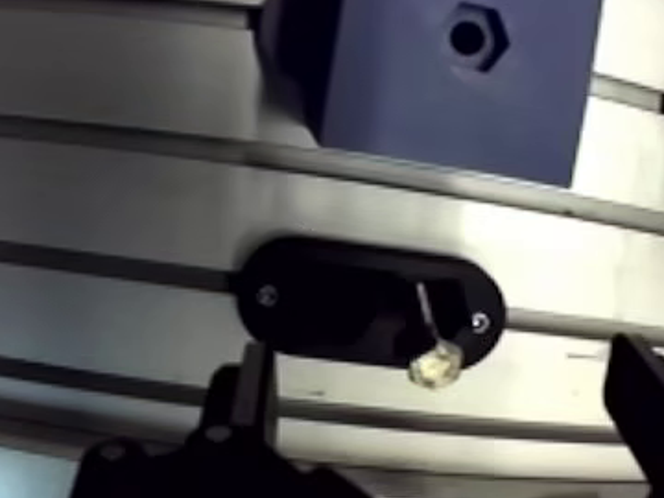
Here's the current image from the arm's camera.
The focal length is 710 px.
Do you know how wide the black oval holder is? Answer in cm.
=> Close to 4.5 cm.
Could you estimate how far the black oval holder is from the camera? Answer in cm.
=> I'd estimate 26.4 cm.
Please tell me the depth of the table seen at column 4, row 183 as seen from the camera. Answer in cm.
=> 25.4 cm, roughly.
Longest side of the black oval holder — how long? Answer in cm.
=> Roughly 10.5 cm.
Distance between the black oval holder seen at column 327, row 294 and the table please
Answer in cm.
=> approx 13.2 cm
